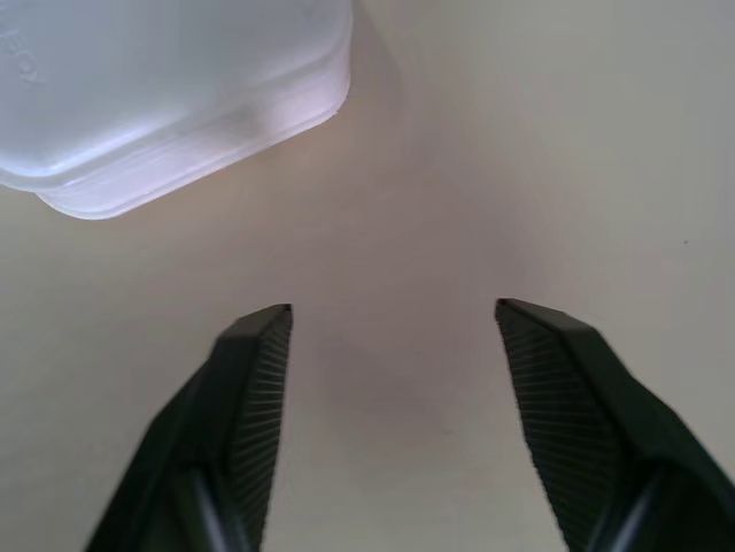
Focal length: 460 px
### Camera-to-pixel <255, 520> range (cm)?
Maybe 6.7 centimetres.

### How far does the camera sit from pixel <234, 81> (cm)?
It's roughly 11.2 centimetres from the lens.

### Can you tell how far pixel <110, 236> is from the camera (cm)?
Approximately 12.5 centimetres.

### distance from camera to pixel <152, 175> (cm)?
Looks like 12.5 centimetres.

